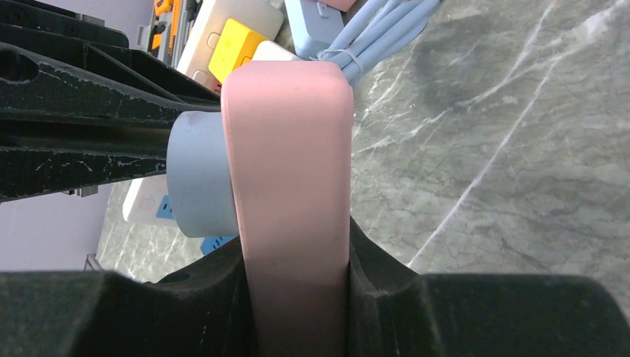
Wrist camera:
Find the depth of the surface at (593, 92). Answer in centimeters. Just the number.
17.8

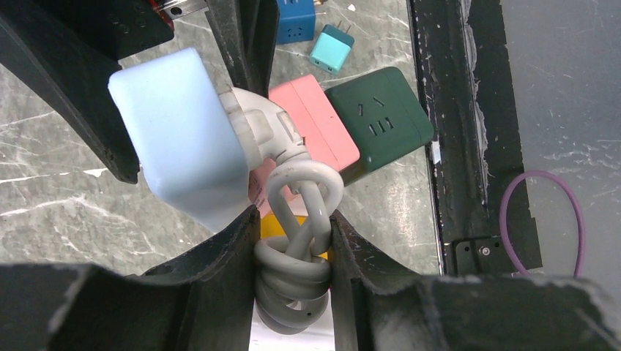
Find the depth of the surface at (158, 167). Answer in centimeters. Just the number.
8.3

